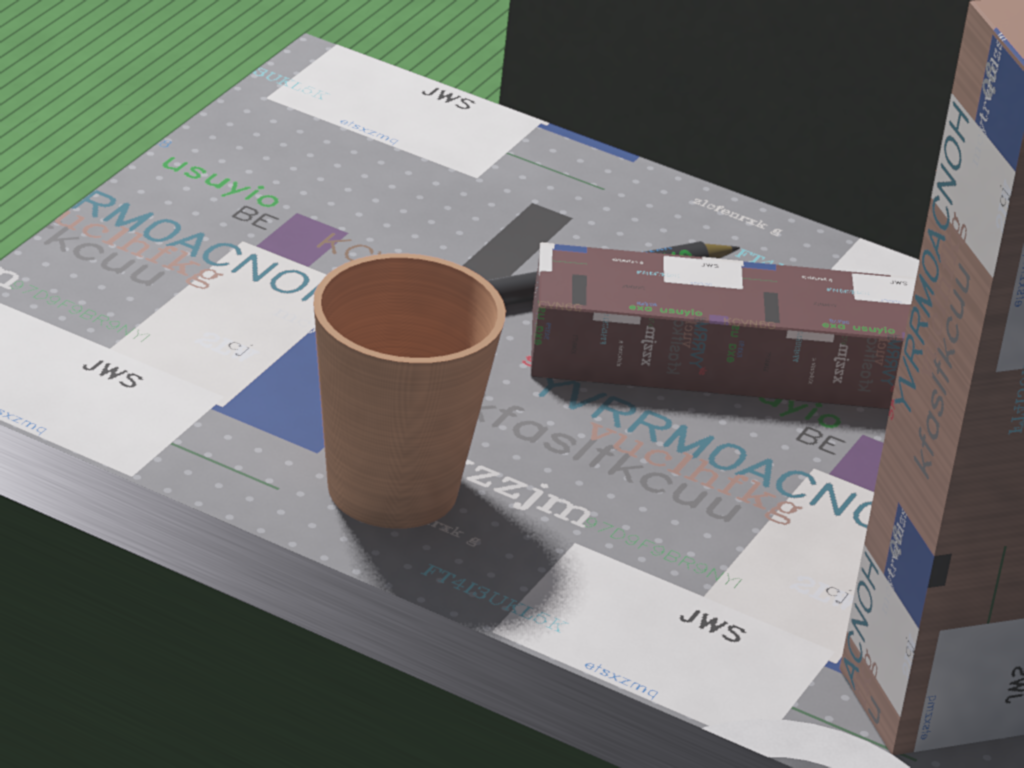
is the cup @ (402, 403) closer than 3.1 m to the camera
Yes.
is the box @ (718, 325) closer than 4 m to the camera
Yes.
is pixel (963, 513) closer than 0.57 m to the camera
No.
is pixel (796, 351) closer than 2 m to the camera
Yes.
